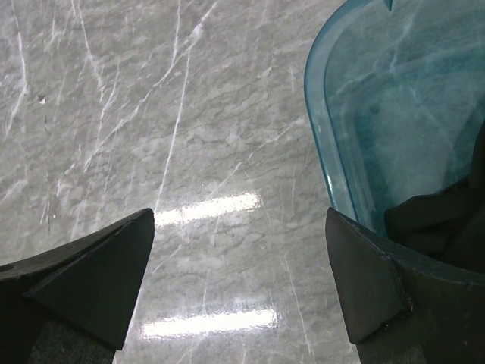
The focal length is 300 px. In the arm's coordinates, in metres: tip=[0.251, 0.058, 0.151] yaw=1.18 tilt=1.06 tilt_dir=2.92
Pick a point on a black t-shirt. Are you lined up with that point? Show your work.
Black t-shirt: pixel (432, 220)
Going straight down, the gripper lands at: (288, 223)
Error right in the picture ≈ 0.109 m
Error up in the picture ≈ 0.001 m
Picture right, in the arm's axes = (cos(yaw), sin(yaw)) = (cos(1.18), sin(1.18)) = (0.381, 0.925)
Picture up, in the arm's axes = (-sin(yaw), cos(yaw)) = (-0.925, 0.381)
Move = error right × picture right + error up × picture up = 0.109 × (0.381, 0.925) + 0.001 × (-0.925, 0.381) = (0.041, 0.101) m
New position = tip + move = (0.251, 0.058) + (0.041, 0.101) = (0.292, 0.159) m
Length of the move = √(0.041² + 0.101²) = 0.109 m
Lined up (within 0.02 m)? 0.109 ≥ 0.02, so no
